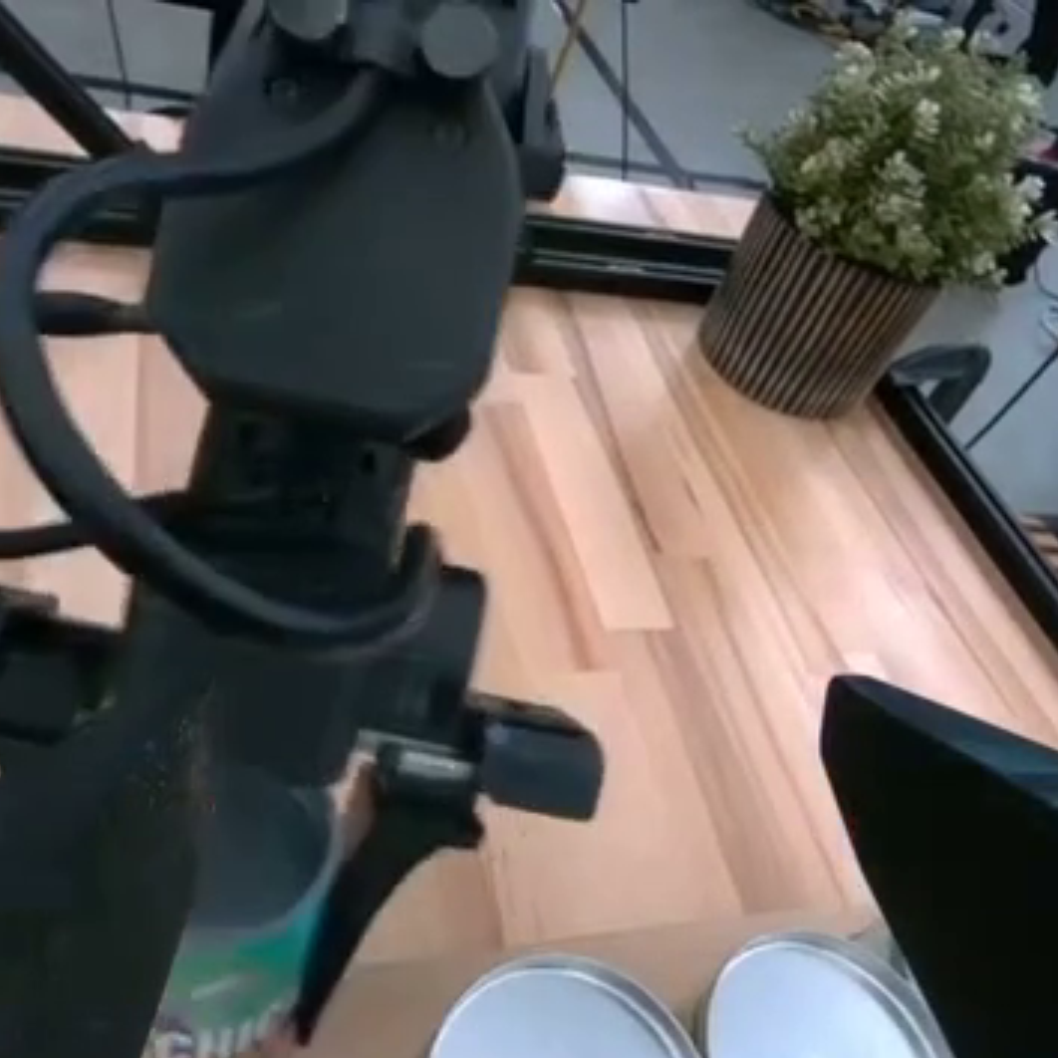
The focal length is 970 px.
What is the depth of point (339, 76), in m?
0.161
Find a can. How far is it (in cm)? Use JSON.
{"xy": [557, 1017], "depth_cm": 22.3}
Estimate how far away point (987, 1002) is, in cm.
8.0
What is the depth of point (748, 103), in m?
3.575
